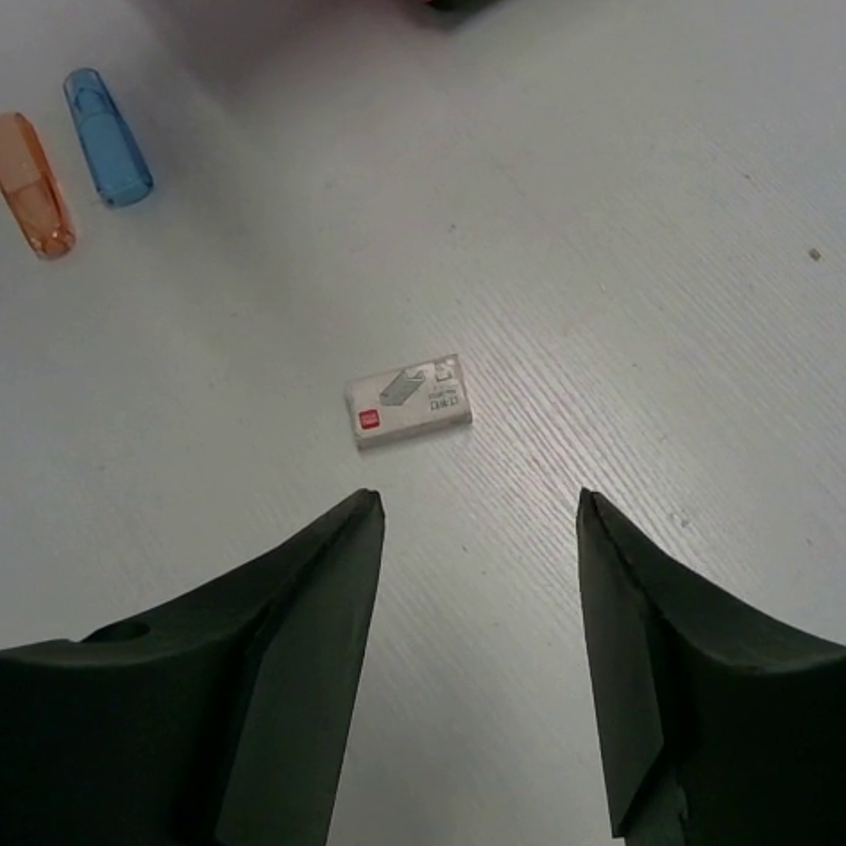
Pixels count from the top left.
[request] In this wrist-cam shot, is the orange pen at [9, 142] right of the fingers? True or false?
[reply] false
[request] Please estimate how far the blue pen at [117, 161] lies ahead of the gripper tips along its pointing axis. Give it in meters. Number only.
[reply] 0.250
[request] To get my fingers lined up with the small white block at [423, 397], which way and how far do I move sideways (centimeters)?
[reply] left by 3.4
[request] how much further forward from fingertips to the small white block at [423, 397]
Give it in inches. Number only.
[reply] 5.3
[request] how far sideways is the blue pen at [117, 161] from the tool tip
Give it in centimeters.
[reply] left by 19.7
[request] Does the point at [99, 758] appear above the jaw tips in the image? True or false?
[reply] false
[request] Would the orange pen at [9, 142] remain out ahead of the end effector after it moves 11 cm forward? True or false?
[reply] true
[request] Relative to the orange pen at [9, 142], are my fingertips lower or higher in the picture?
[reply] lower
